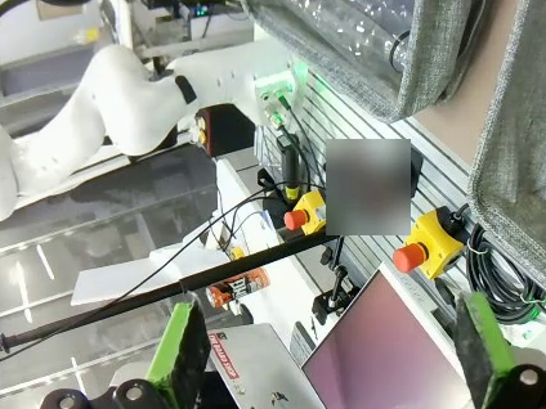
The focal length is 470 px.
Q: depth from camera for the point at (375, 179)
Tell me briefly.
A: That's 687 mm.
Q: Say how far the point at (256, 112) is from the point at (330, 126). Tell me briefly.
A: The distance is about 175 mm.
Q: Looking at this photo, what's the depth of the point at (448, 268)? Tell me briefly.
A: Around 674 mm.
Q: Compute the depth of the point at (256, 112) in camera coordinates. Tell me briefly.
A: The point at (256, 112) sits about 974 mm away.
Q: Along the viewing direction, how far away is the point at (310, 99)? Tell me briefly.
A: Around 913 mm.
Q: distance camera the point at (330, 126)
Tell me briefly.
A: Roughly 885 mm.
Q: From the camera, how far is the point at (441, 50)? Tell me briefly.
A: The point at (441, 50) sits about 335 mm away.
